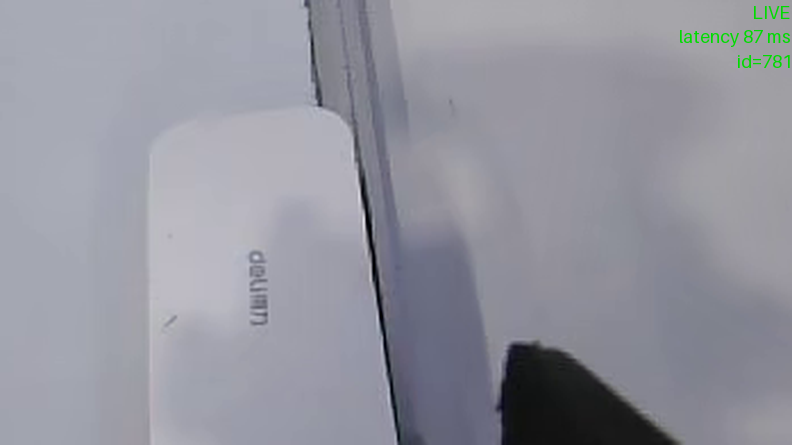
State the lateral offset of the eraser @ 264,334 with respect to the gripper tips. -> right 1.2 cm
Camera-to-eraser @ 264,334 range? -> 28.8 cm
